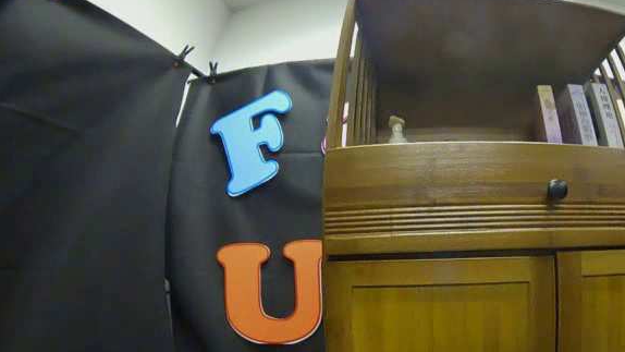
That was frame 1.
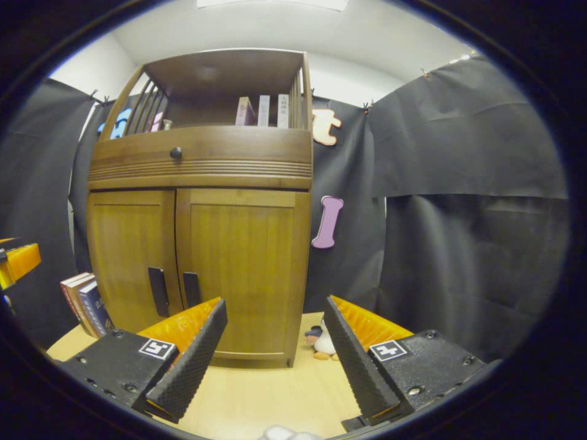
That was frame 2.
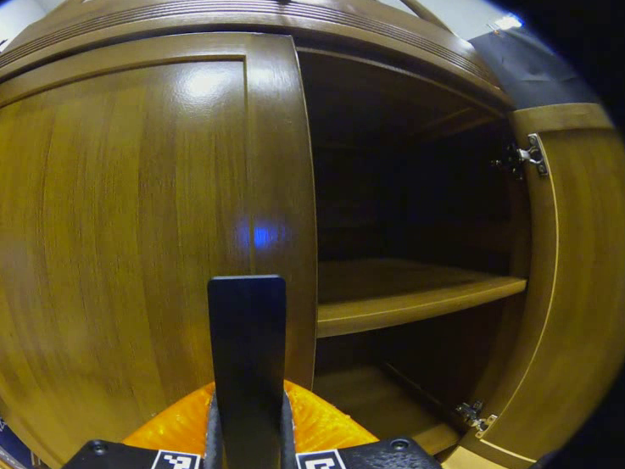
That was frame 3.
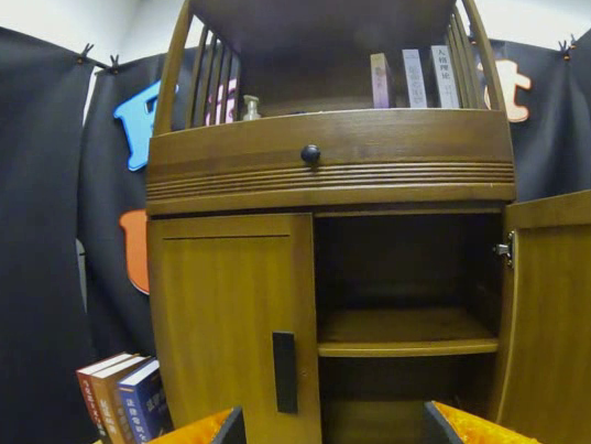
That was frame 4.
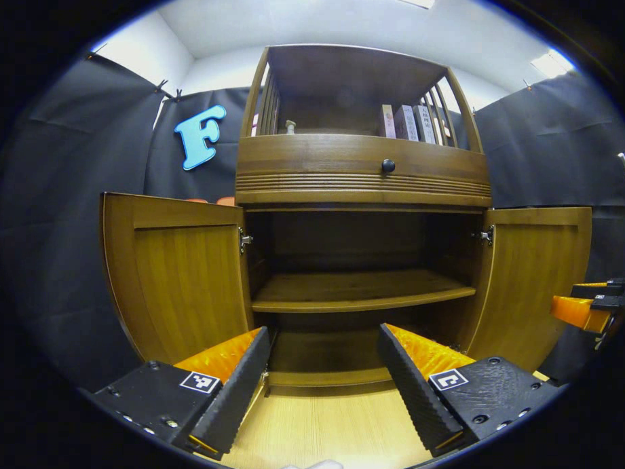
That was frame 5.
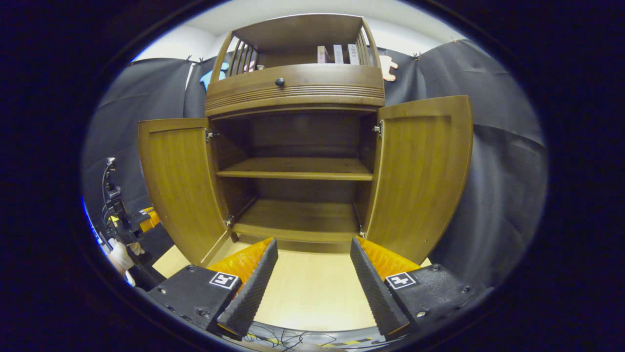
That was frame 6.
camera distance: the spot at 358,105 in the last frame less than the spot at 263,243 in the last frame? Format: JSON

{"result": false}

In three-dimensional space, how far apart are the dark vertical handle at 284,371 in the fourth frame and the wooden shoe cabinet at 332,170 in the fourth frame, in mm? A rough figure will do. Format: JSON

{"result_mm": 301}

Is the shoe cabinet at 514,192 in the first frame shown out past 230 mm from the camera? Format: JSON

{"result": true}

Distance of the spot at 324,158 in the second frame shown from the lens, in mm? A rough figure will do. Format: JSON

{"result_mm": 1033}

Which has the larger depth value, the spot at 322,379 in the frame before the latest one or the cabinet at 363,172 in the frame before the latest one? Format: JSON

{"result": "spot at 322,379 in the frame before the latest one"}

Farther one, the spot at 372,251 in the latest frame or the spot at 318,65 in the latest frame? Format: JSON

{"result": "spot at 318,65 in the latest frame"}

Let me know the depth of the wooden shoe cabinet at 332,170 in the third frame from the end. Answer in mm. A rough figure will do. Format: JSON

{"result_mm": 438}

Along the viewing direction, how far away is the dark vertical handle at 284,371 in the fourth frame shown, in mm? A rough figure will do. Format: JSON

{"result_mm": 419}

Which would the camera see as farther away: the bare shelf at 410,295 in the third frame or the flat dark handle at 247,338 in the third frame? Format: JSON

{"result": "bare shelf"}

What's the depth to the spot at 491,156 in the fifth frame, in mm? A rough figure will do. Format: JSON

{"result_mm": 824}

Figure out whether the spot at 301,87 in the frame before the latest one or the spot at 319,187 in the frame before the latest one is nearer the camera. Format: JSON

{"result": "spot at 319,187 in the frame before the latest one"}

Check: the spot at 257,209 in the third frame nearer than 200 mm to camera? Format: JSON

{"result": true}

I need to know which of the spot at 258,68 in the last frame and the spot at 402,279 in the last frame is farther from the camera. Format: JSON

{"result": "spot at 258,68 in the last frame"}

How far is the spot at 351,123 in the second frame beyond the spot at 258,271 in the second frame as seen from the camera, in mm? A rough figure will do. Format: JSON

{"result_mm": 693}

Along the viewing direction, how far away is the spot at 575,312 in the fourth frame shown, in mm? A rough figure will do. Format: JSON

{"result_mm": 232}

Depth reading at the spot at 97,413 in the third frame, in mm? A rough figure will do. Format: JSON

{"result_mm": 96}

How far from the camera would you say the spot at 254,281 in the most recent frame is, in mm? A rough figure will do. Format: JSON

{"result_mm": 75}

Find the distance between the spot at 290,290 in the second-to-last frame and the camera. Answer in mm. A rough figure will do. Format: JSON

{"result_mm": 481}

